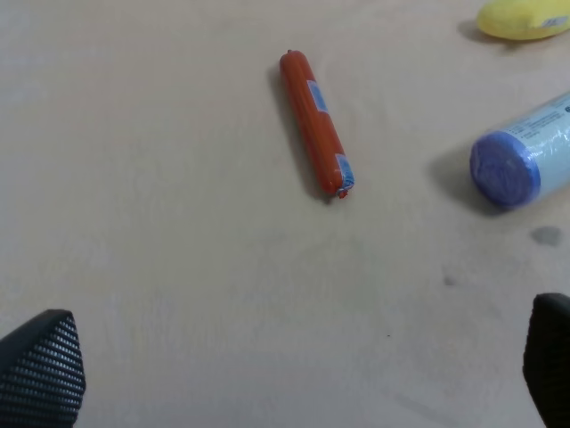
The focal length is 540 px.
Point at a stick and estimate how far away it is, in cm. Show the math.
Pixel: (317, 121)
Opposite edges: (299, 130), (330, 118)
Span in pixels = sqrt((330 - 299)^2 + (130 - 118)^2) = 33 px
Actual span: about 2.8 cm
Distance = focal length * actual span / span in pixels = 540 * 2.8 / 33 = 45.8 cm
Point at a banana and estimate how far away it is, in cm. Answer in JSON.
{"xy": [525, 19], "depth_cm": 52.9}
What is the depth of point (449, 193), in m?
0.446
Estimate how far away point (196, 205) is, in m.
0.433
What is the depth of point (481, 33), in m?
0.564
